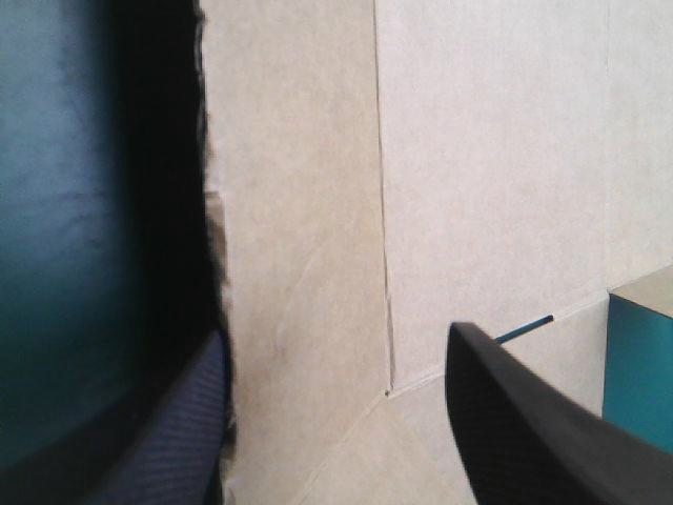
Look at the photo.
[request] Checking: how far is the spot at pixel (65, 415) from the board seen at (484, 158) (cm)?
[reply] 19.1
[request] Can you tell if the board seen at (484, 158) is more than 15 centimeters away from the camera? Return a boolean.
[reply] true
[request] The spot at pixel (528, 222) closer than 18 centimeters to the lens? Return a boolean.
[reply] false
